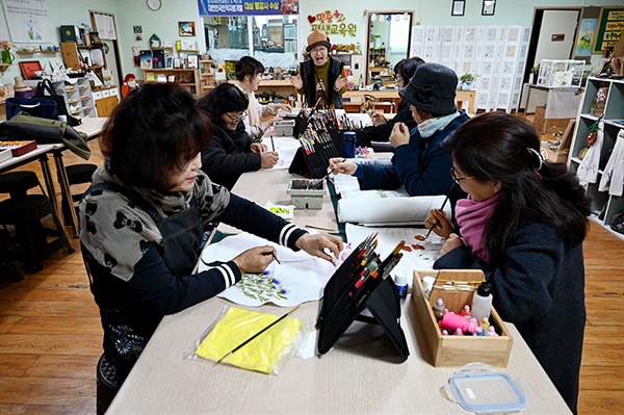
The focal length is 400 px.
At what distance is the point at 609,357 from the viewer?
1959mm

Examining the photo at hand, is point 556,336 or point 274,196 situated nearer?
point 556,336

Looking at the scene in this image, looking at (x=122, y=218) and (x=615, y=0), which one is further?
(x=615, y=0)

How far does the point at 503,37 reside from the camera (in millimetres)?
7809

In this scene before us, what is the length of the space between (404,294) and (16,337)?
2115mm

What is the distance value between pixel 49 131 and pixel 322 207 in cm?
222

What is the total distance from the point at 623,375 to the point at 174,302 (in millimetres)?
2047

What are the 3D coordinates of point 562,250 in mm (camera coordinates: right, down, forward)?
(585, 100, 934)

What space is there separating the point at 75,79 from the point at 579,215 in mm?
6836

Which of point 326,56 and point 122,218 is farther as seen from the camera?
point 326,56

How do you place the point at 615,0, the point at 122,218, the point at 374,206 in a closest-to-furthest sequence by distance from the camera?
the point at 122,218 < the point at 374,206 < the point at 615,0

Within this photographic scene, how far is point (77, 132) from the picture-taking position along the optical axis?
300 centimetres

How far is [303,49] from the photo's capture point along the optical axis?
7.83 meters

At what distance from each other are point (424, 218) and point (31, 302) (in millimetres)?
2335

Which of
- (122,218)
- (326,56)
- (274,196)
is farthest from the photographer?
(326,56)

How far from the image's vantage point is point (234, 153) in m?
2.25

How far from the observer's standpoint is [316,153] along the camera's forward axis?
2.02m

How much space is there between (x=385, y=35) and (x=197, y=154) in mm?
8108

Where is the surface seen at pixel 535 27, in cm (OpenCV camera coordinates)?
(456, -368, 817)

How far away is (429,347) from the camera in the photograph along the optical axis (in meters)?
0.89

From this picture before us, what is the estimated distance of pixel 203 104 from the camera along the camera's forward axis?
205cm

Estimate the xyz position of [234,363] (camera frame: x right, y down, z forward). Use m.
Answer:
(-0.17, 0.33, 0.85)

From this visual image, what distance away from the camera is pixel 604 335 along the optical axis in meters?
2.10
